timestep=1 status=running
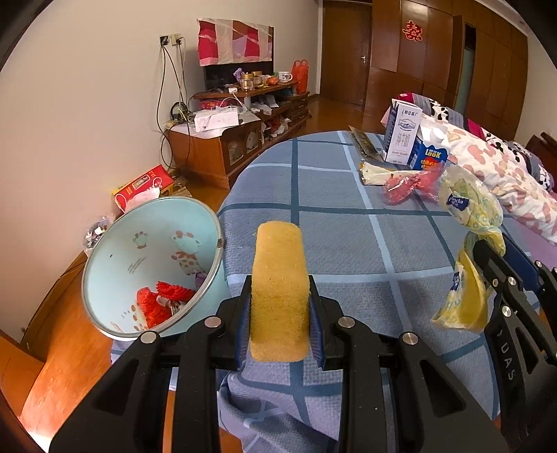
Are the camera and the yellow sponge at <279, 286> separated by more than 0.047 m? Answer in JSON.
{"result": true}
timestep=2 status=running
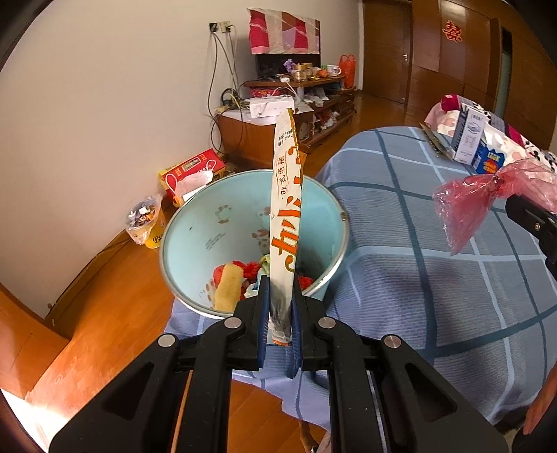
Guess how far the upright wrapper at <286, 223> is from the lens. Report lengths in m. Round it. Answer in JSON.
{"result_m": 0.12}
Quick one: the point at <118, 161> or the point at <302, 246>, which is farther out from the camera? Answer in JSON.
{"result": "point at <118, 161>"}
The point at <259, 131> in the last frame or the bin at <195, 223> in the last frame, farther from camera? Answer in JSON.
{"result": "point at <259, 131> in the last frame"}
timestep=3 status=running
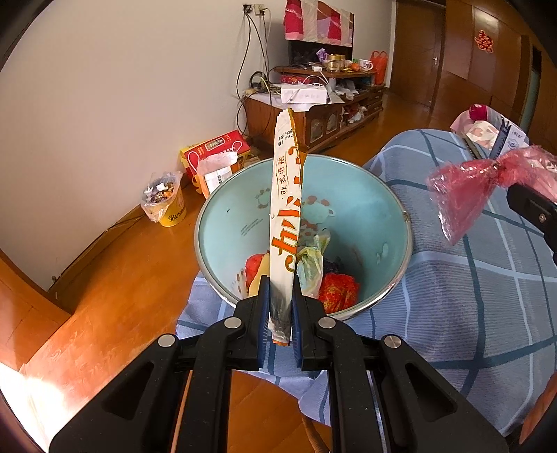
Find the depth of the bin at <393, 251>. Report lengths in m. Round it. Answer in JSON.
{"result_m": 0.20}
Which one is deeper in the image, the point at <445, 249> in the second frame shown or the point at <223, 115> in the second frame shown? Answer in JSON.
{"result": "point at <223, 115> in the second frame shown"}
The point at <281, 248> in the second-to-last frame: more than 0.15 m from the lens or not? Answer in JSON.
{"result": false}
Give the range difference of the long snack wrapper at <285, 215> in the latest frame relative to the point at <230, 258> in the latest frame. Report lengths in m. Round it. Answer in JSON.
{"result_m": -0.16}
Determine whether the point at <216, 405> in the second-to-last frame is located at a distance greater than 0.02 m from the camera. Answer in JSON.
{"result": true}
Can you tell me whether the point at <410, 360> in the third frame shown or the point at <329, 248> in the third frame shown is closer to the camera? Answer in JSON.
{"result": "point at <410, 360> in the third frame shown"}
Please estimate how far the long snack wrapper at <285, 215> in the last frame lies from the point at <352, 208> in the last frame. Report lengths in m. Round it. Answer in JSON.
{"result_m": 0.20}
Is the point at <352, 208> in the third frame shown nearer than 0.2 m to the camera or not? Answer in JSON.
{"result": false}
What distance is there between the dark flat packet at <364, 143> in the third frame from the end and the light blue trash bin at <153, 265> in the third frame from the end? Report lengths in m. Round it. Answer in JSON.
{"result_m": 0.48}
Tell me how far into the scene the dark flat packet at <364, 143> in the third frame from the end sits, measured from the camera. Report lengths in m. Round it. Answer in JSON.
{"result_m": 0.40}
